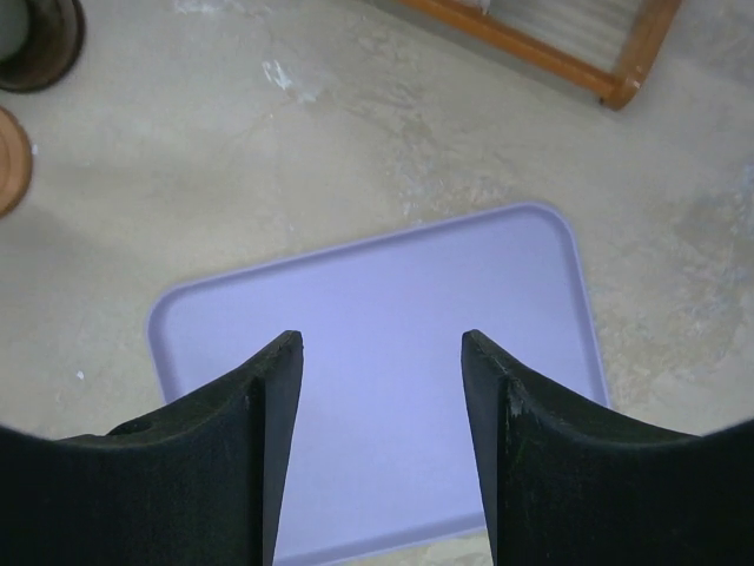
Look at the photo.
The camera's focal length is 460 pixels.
1. What is the fingertip distance to the lavender tray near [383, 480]?
a) 22.7 centimeters b) 15.8 centimeters
a
